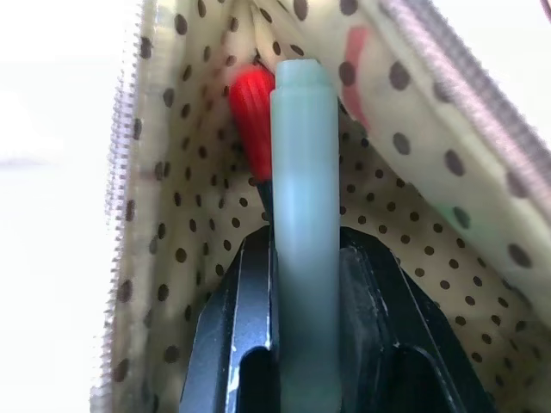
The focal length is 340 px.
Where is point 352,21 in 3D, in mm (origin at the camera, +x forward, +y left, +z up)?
(58, -14, 32)

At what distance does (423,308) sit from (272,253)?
0.032 meters

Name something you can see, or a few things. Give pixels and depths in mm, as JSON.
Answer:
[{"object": "red marker", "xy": [253, 112], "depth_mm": 97}, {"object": "light green marker", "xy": [302, 214], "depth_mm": 76}]

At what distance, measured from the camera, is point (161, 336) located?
6.3 centimetres

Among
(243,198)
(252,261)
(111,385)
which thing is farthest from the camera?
(243,198)

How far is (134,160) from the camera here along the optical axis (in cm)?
6.2

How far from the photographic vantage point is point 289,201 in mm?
77

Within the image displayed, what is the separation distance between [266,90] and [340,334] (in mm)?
67

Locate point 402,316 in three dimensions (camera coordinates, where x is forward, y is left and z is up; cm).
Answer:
(6.0, -2.3, -1.9)

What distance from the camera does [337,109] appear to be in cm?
7.6

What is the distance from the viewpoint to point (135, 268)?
0.057 meters

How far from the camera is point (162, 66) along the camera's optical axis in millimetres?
64

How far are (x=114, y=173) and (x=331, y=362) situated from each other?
0.197ft

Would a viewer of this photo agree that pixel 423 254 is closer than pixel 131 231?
No

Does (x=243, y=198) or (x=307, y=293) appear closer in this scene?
(x=307, y=293)

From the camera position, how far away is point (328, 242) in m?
0.077

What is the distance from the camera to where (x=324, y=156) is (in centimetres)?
7.6
